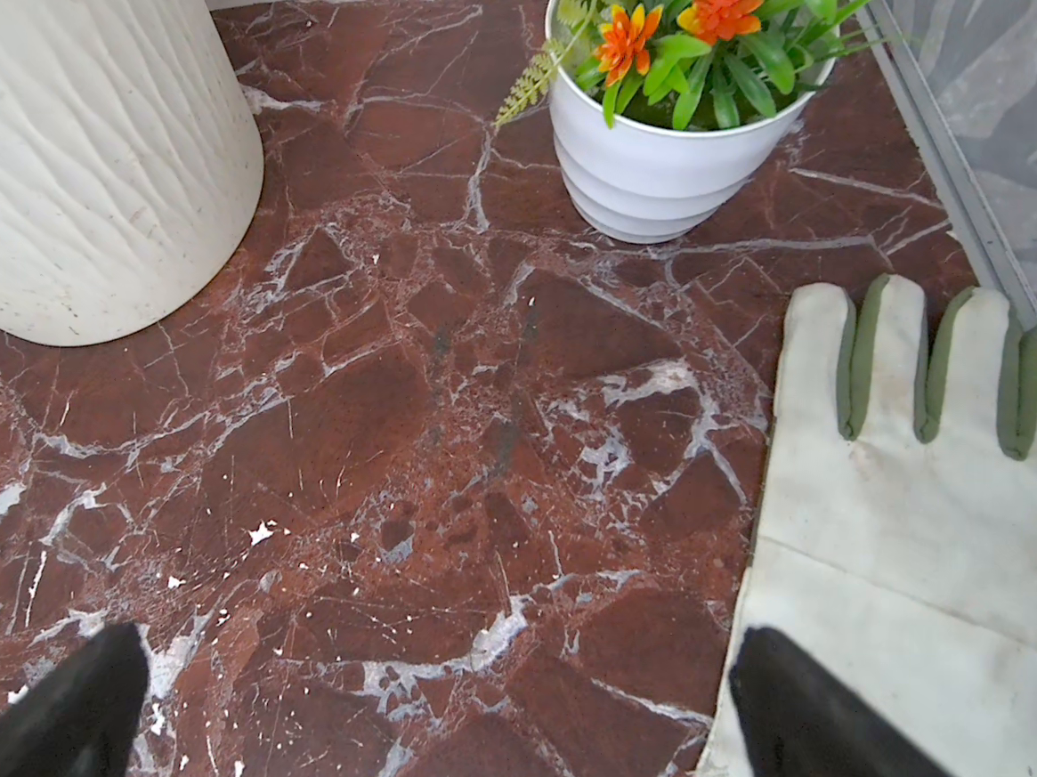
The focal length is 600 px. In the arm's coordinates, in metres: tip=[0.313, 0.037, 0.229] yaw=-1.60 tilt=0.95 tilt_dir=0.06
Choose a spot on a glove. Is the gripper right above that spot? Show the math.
Glove: pixel (925, 567)
Going straight down, the gripper lands at: (484, 647)
Gap right in the picture ≈ 0.200 m
Gap up in the picture ≈ 0.028 m
Picture right, in the arm's axes = (cos(yaw), sin(yaw)) = (cos(-1.60), sin(-1.60)) = (-0.029, -1.000)
Picture up, in the arm's axes = (-sin(yaw), cos(yaw)) = (1.000, -0.029)
Move = gap right × picture right + gap up × picture up = 0.200 × (-0.029, -1.000) + 0.028 × (1.000, -0.029) = (0.022, -0.201) m
Target = tip + move = (0.313, 0.037) + (0.022, -0.201) = (0.335, -0.164) m
Length of the move = √(0.022² + (-0.201)²) = 0.202 m
Lined up (within 0.02 m)? 0.202 ≥ 0.02, so no
